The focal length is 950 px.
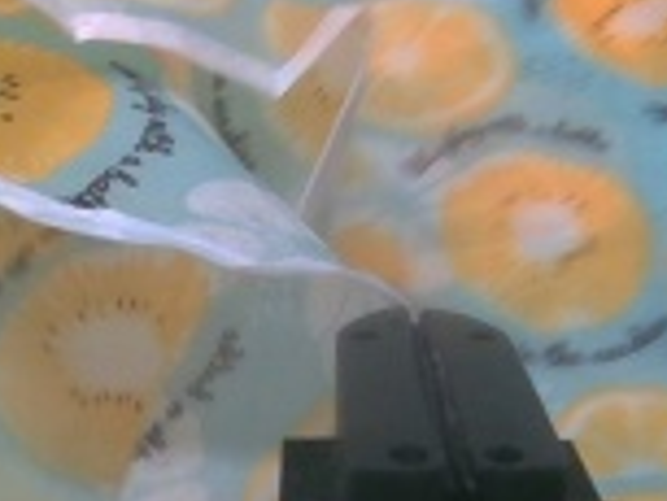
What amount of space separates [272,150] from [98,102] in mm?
42

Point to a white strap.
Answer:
(80, 220)

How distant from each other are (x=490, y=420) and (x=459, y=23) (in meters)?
0.165

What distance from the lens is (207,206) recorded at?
0.562ft

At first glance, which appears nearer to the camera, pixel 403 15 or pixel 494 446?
pixel 494 446

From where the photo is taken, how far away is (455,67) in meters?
0.224

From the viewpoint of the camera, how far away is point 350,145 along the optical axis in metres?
0.214

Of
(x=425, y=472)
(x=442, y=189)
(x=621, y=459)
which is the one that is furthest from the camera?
(x=442, y=189)

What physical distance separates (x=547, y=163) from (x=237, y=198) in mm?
74

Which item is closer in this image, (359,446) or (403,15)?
(359,446)

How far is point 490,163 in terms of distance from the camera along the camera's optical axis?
210 mm

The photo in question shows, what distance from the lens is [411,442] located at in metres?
0.082

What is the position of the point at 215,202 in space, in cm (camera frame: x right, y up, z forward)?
(-2.1, 0.8, 17.2)

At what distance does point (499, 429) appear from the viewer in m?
0.083

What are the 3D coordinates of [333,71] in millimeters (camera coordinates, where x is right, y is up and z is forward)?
(0, 41, 223)

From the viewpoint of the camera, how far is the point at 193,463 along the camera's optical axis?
0.159 metres

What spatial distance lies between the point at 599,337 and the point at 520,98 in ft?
0.203

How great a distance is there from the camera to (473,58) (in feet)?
0.742
